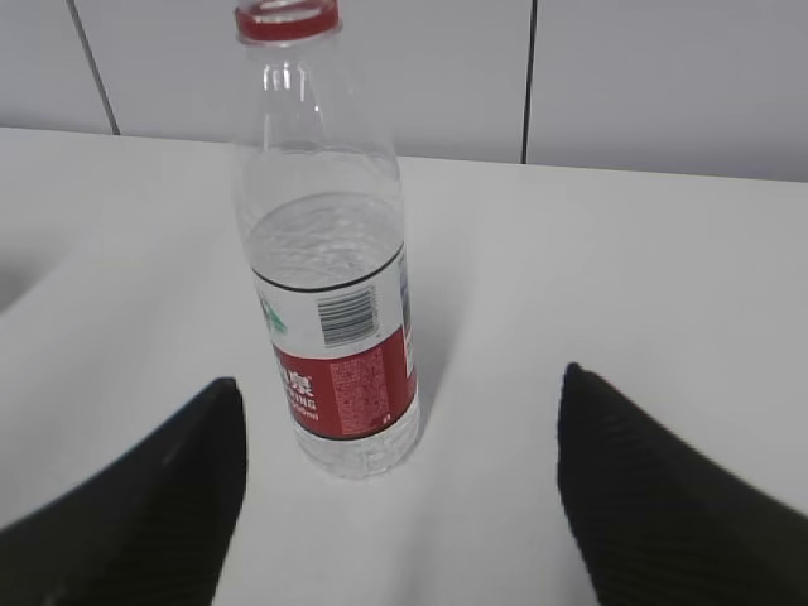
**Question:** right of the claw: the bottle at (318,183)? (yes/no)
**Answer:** no

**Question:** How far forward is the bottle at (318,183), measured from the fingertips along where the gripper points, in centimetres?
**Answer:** ~10.5 cm

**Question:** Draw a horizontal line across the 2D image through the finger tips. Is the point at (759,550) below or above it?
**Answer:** below

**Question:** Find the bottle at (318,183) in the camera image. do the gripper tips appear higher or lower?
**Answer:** lower

